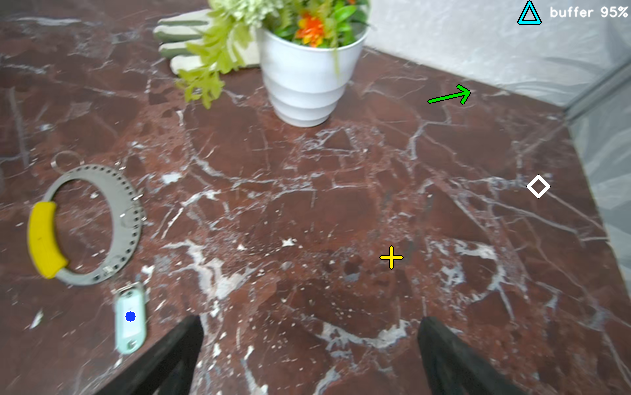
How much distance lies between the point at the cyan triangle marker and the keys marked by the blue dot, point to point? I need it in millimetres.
670 mm
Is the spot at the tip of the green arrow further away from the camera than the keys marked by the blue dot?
yes
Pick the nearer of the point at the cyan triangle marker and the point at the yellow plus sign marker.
the point at the yellow plus sign marker
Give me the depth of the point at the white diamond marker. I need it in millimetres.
323 mm
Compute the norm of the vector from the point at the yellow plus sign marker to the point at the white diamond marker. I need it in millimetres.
264 mm
